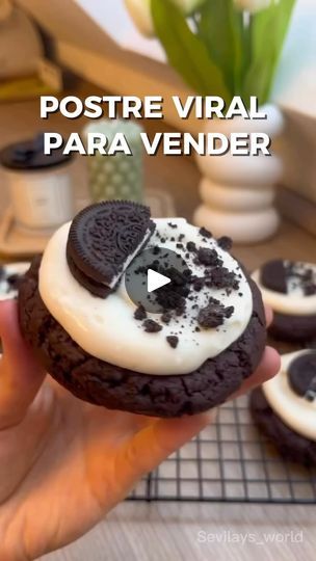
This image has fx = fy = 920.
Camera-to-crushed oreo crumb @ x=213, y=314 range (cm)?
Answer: It's 40 cm away.
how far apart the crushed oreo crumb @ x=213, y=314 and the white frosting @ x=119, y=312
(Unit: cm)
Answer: Approximately 4 cm.
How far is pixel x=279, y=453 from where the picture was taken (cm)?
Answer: Maybe 54 cm.
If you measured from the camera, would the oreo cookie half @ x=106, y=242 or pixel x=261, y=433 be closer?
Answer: The oreo cookie half @ x=106, y=242 is nearer the lens.
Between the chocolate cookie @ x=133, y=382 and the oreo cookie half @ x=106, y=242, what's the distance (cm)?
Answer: They're about 6 cm apart.
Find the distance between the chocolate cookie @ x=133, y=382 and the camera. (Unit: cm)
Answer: Estimated at 39 cm.
